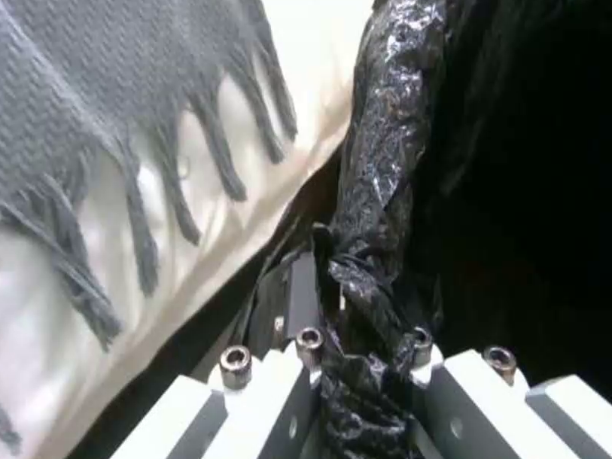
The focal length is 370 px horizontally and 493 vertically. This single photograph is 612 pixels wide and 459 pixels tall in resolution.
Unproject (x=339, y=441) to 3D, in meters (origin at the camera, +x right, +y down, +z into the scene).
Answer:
(0.009, 0.042, 0.097)

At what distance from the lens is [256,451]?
71 millimetres

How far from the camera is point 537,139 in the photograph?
0.187 m

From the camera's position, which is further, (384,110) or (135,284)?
(135,284)

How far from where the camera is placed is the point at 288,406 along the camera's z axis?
85 millimetres

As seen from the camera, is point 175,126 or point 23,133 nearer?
point 23,133

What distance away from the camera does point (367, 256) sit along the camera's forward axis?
0.119 meters

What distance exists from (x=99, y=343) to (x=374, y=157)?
0.813ft

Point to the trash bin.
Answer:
(376,198)

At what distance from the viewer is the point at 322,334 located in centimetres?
10.6

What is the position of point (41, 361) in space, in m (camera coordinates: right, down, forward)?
(-0.174, 0.065, 0.244)

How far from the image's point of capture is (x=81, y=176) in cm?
25.8

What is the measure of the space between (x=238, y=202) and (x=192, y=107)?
7.8cm

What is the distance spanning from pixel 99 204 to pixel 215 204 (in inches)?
4.10

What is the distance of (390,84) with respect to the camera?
12.9 centimetres

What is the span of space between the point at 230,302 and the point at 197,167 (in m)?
0.176

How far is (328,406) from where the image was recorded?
0.100 m

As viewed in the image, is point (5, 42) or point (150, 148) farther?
point (150, 148)
